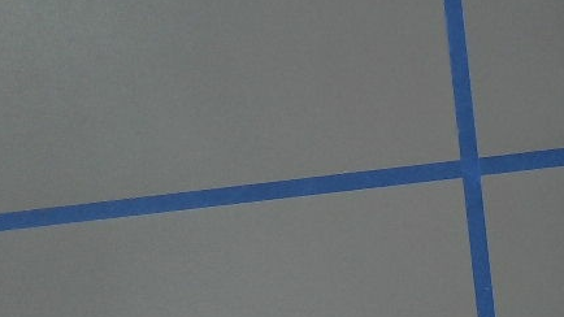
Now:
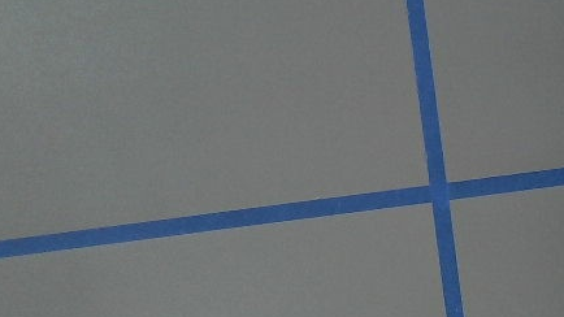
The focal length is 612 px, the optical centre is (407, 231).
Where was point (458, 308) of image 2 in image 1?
[487, 287]
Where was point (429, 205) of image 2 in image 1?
[460, 181]
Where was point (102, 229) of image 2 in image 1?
[126, 200]
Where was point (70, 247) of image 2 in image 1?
[94, 218]
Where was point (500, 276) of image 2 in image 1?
[532, 254]
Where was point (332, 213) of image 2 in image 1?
[360, 187]
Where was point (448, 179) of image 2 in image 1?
[480, 154]
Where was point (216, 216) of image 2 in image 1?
[242, 188]
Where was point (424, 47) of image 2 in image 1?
[457, 18]
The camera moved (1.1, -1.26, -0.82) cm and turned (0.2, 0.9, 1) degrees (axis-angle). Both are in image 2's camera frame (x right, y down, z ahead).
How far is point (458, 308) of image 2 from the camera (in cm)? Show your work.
In image 1: (487, 287)
Lens distortion: small
Corrected for the turn = (487, 287) rotated by (-0.2, -0.9, -1) degrees = (478, 288)
Disparity in x = 478 − 458 = 20 px
Pixels from centre = 478 − 407 = 71 px
Depth = (focal length × move right − pixels from centre × move ahead) / disparity = (612 × 1.1 − 71 × (-0.82)) / 20 = (673.2 − (-58.22)) / 20 = 731.42 / 20 = 36.6 cm
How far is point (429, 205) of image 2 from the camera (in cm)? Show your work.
In image 1: (460, 181)
Lens distortion: small
Corrected for the turn = (460, 181) rotated by (-0.2, -0.9, -1) degrees = (449, 182)
Disparity in y = 182 − 205 = -23 px
Pixels from centre = 182 − 231 = -49 px
Depth = (focal length × move down − pixels from centre × move ahead) / disparity = (612 × (-1.26) − (-49) × (-0.82)) / (-23) = (-771.12 − 40.18) / (-23) = -811.3 / (-23) = 35.3 cm
